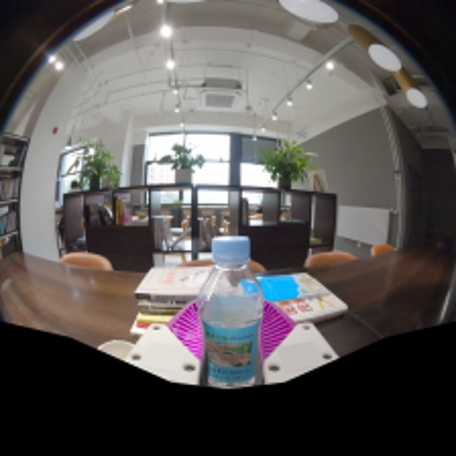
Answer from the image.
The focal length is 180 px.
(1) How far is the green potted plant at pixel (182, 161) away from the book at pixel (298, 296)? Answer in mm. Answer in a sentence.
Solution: The distance is about 1530 mm.
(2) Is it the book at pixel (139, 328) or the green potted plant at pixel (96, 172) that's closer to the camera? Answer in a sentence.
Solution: That would be the book.
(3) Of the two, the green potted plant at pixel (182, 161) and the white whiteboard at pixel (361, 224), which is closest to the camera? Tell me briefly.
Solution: The green potted plant, by the look of it.
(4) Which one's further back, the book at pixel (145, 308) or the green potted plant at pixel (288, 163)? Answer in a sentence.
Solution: The farther one is the green potted plant.
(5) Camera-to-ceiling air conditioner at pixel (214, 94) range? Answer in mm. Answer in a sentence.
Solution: Its depth is about 2633 mm.
